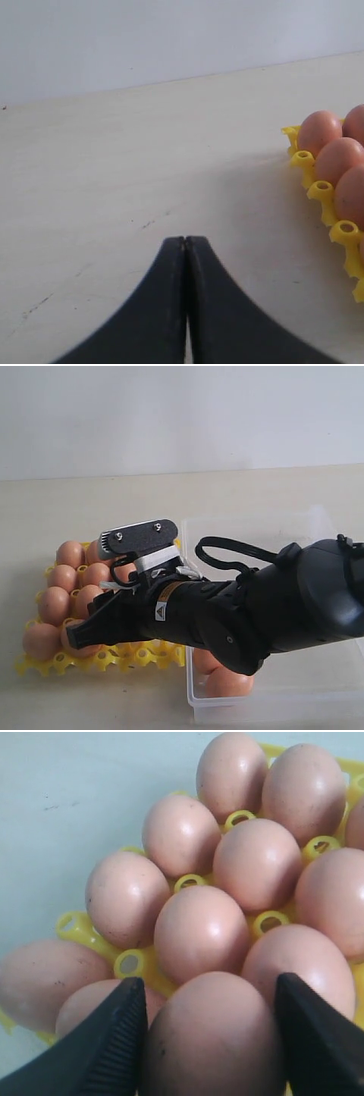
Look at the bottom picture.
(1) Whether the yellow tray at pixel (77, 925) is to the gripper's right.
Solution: no
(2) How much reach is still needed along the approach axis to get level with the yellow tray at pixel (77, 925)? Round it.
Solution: 0.07 m from the fingertips.
